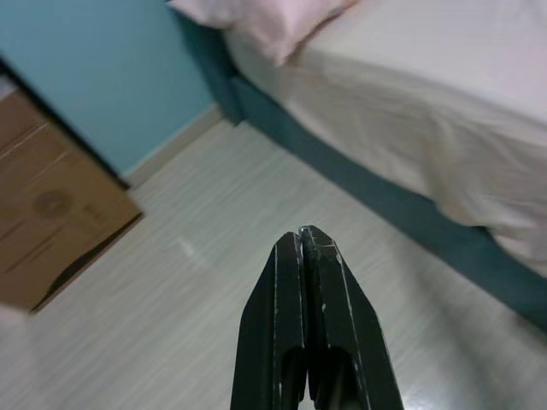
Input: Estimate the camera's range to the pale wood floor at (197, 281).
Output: 92 cm
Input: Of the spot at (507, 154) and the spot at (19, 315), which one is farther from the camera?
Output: the spot at (19, 315)
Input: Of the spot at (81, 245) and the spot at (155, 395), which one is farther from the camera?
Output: the spot at (81, 245)
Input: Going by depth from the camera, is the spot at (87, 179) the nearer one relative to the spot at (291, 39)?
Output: no
